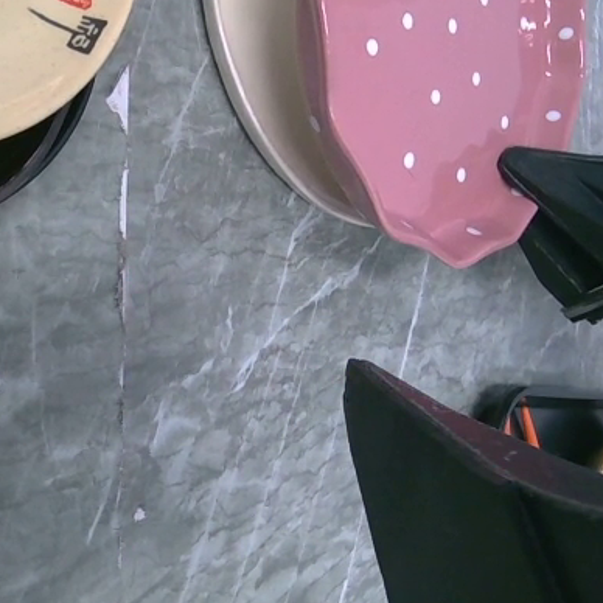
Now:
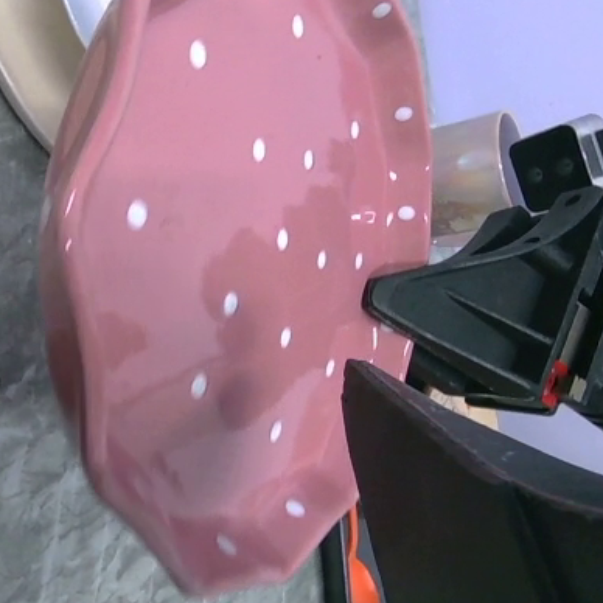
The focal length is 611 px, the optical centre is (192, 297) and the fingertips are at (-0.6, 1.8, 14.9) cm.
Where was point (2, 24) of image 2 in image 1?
[232, 14]
